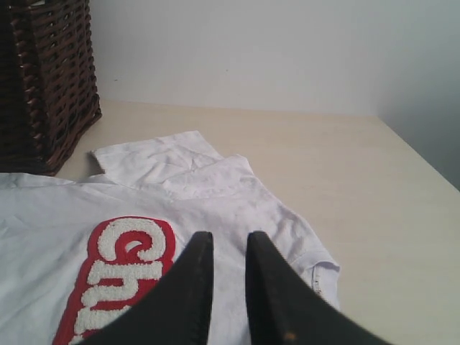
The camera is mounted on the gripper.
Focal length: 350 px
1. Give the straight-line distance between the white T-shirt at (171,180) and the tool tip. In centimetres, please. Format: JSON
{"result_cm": 33.0}
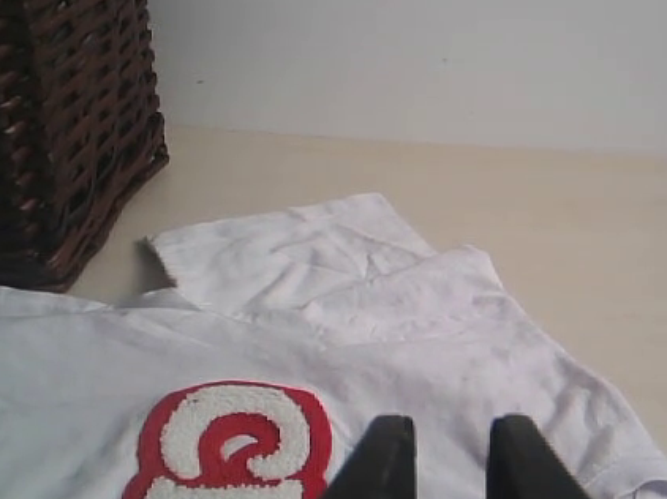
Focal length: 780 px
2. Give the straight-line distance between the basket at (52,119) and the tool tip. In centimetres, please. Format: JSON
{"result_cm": 38.7}
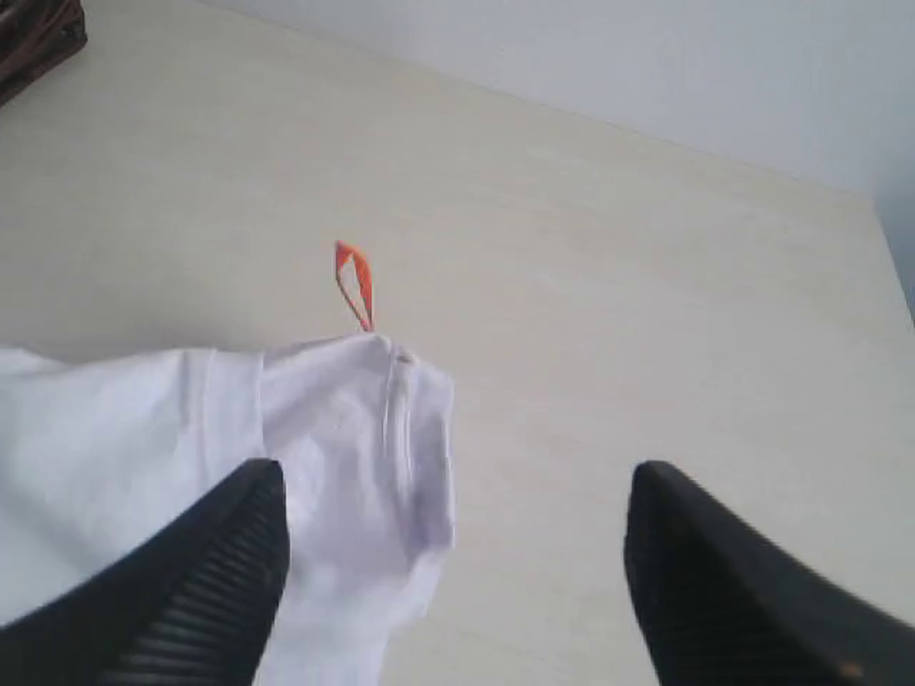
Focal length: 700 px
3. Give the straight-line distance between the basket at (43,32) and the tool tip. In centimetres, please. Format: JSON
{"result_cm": 41.5}
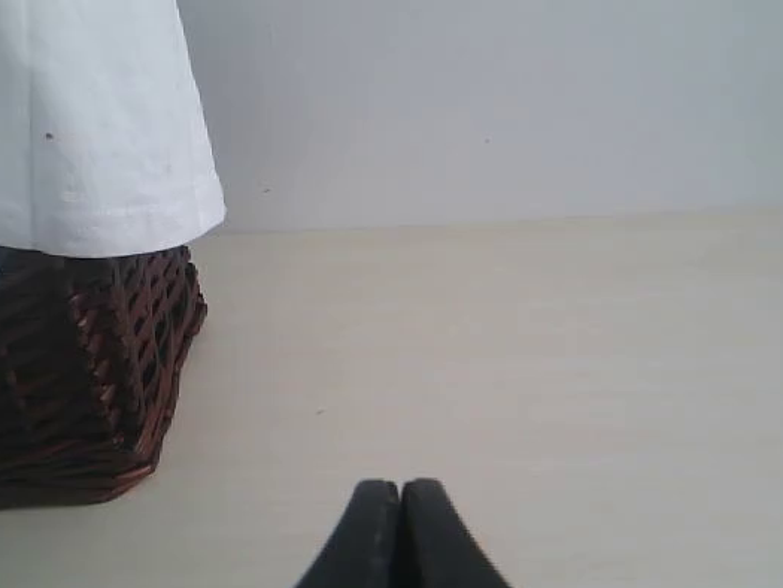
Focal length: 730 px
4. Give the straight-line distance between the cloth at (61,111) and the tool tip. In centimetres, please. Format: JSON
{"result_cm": 25.3}
